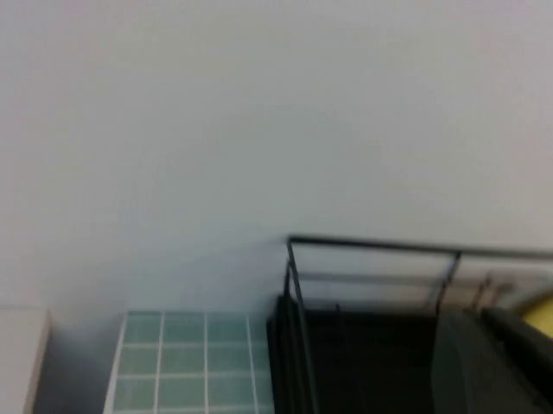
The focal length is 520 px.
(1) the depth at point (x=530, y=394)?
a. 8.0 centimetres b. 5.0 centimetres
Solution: a.
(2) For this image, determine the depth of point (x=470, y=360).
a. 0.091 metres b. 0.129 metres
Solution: a.
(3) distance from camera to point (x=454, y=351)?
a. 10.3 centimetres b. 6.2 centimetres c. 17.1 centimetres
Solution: a.
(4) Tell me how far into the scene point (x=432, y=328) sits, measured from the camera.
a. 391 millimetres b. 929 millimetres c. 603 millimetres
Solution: c.
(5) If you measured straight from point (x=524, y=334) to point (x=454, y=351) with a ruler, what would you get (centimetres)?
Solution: 1.3 centimetres
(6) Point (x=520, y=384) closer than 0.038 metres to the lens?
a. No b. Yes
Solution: a.
